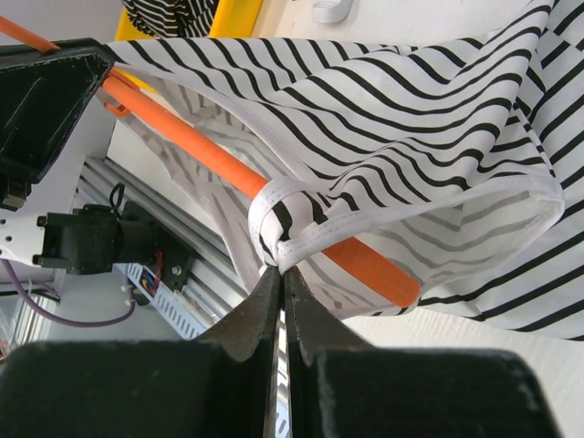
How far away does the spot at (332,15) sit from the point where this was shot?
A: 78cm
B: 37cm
B
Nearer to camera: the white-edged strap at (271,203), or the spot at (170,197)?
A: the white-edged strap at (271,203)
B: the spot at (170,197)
A
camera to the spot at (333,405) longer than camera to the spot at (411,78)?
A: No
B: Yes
A
